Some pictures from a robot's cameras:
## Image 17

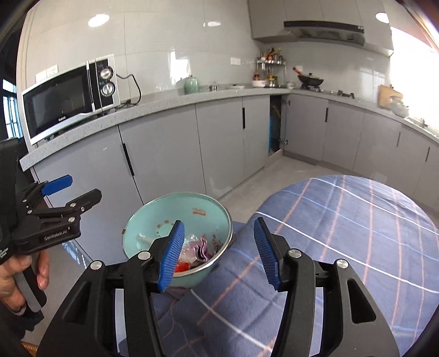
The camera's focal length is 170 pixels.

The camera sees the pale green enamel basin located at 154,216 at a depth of 39.5cm.
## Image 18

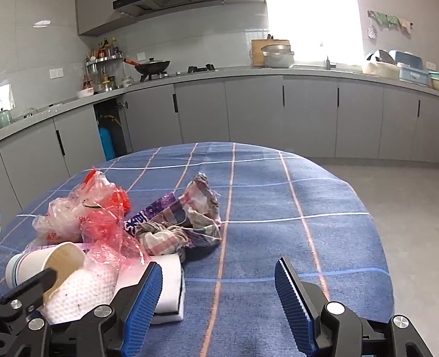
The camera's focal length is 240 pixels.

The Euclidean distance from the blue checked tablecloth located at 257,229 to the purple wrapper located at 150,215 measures 12.4cm.
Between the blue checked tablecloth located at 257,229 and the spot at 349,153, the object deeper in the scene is the spot at 349,153.
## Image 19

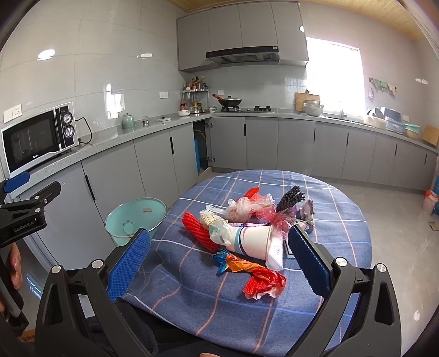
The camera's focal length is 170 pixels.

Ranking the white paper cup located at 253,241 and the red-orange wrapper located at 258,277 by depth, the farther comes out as the white paper cup.
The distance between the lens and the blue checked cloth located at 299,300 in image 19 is 20.4cm.
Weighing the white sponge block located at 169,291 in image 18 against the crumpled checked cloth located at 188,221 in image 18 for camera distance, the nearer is the white sponge block.
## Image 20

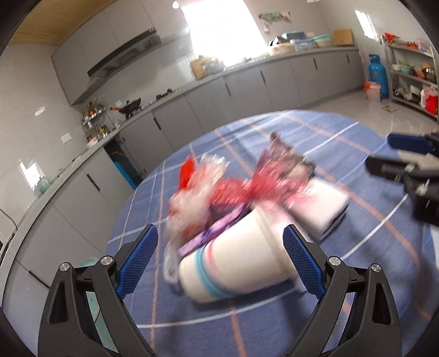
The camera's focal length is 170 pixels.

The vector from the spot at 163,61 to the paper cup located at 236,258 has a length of 241.0cm.
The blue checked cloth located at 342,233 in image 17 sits 23.6cm from the camera.
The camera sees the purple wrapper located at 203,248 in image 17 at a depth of 36.8cm.
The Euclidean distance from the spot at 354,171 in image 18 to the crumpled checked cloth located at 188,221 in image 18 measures 187.6cm.
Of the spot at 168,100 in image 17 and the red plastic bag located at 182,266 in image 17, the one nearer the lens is the red plastic bag located at 182,266 in image 17.
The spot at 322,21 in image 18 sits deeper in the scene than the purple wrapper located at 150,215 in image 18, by 154.7cm.
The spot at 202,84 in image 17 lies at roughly 142.8cm from the camera.
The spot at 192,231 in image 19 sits 36.3cm from the camera.
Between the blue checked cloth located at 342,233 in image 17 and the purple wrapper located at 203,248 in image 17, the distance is 30.0cm.
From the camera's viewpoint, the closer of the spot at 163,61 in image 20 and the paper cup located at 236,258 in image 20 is the paper cup located at 236,258 in image 20.
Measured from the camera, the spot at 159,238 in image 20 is 24.8cm away.
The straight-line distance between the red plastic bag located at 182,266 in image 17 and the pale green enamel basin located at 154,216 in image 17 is 14.0cm.
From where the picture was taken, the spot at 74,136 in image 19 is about 66.3cm away.
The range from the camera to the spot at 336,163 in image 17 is 145.8cm.
